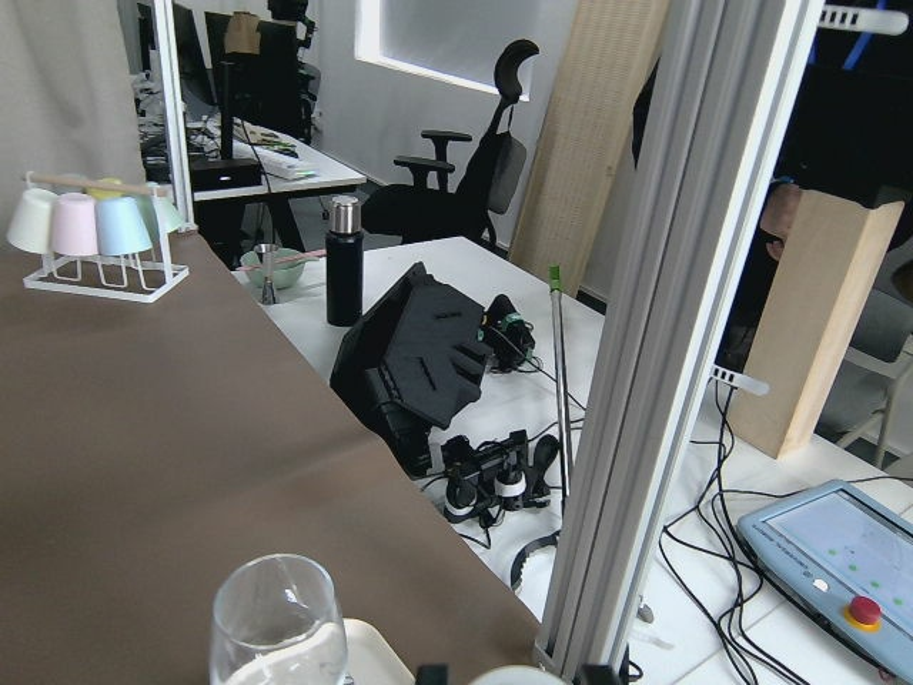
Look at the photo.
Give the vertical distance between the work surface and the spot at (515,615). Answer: It's 0.0 cm up.
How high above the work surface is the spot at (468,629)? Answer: It's 0.0 cm up.
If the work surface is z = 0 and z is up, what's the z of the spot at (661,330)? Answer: It's 33.7 cm up.
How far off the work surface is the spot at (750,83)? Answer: Its height is 47.7 cm.
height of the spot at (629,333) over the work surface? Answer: Its height is 32.6 cm.
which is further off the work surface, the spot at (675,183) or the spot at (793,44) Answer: It's the spot at (793,44).
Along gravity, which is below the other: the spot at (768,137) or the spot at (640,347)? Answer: The spot at (640,347) is lower.
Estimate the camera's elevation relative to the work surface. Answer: It's 50.8 cm up.
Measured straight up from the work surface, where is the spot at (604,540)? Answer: It's 16.7 cm up.
